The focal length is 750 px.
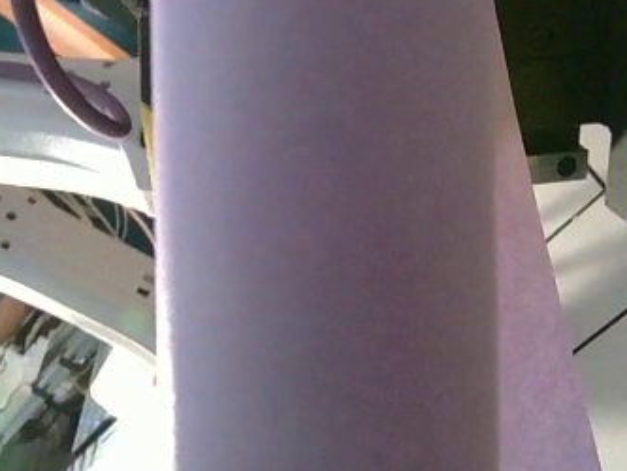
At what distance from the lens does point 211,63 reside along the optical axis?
49 millimetres

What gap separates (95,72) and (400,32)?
305 millimetres

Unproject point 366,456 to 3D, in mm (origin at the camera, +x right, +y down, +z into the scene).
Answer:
(3, 14, 47)

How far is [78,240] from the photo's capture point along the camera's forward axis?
1.495ft

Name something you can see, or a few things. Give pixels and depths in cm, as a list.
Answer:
- paper (321, 146): 4.7 cm

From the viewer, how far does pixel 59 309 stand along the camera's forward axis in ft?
1.471

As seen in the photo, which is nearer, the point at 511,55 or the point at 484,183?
the point at 484,183

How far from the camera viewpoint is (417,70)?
48mm

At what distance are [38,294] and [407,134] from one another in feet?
1.403

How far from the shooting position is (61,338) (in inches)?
54.86

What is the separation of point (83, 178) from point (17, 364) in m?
1.144

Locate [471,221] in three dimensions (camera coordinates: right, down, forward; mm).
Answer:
(11, -1, 50)

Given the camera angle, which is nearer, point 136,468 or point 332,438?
point 332,438

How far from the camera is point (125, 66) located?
33.1 centimetres

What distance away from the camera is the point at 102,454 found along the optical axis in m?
1.015

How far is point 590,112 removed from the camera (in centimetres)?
19.6

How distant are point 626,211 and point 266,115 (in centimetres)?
16.2
